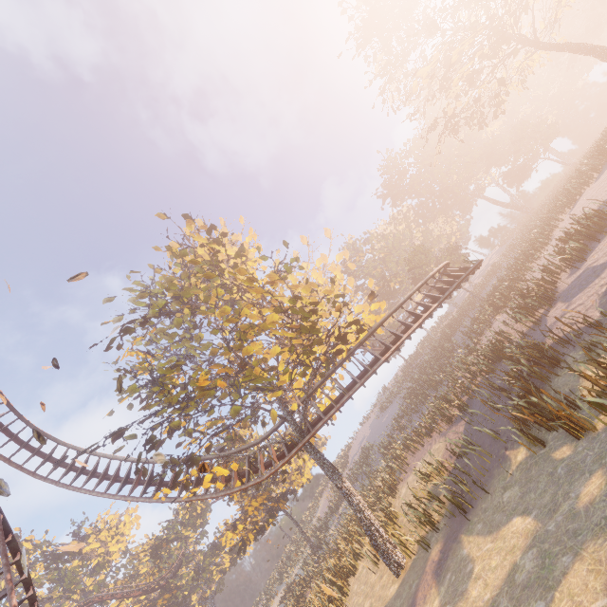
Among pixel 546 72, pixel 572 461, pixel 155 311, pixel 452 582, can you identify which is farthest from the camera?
pixel 546 72

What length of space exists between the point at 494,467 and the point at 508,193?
286ft

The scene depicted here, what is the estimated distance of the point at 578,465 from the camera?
7.18 m

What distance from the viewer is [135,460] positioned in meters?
19.7

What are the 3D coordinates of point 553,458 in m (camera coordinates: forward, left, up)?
(8.41, -6.93, -4.30)

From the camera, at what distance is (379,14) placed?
92.5ft

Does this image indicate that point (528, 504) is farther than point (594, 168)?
No

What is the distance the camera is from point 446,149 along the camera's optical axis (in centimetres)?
5922

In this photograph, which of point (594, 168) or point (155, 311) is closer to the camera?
point (155, 311)

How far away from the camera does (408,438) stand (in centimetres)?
2508

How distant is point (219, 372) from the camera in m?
13.5

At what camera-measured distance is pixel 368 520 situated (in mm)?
13594

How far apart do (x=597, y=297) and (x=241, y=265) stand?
17663mm

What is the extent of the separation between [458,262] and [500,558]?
4019 centimetres

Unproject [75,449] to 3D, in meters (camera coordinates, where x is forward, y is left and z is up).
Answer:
(20.64, 15.51, -9.90)

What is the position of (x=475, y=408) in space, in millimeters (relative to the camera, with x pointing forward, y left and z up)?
(16266, -9226, -5617)

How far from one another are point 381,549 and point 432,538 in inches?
98.1

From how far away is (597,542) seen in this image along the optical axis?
195 inches

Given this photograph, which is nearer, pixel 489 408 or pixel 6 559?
pixel 6 559

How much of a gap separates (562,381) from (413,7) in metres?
34.5

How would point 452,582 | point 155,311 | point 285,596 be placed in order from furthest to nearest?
point 285,596 > point 155,311 > point 452,582

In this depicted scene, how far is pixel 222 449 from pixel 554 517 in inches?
574

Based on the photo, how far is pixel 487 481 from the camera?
35.4 ft
